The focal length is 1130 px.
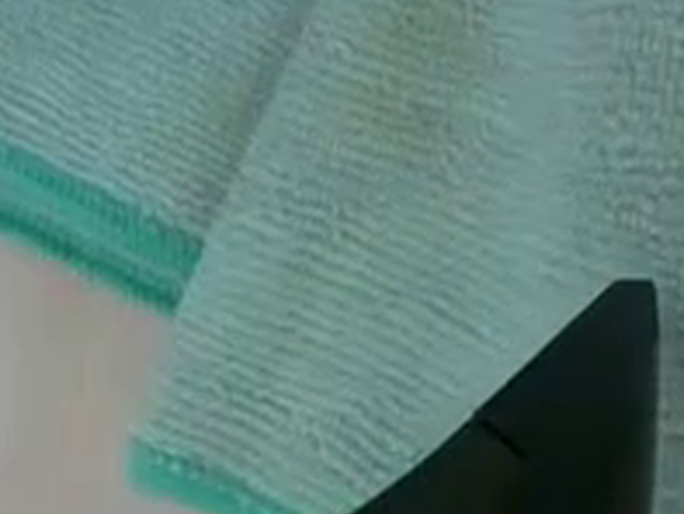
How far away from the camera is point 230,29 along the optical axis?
189 mm

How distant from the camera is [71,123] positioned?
0.196 m

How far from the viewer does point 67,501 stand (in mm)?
193

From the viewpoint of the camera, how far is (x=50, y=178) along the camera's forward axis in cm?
19.6

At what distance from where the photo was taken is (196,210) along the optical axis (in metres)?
0.186

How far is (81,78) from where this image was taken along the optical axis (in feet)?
0.645

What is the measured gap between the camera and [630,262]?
129mm

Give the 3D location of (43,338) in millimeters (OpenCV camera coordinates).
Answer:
(-46, 12, 199)

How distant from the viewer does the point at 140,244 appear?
0.190 metres

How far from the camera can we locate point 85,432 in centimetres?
19.4
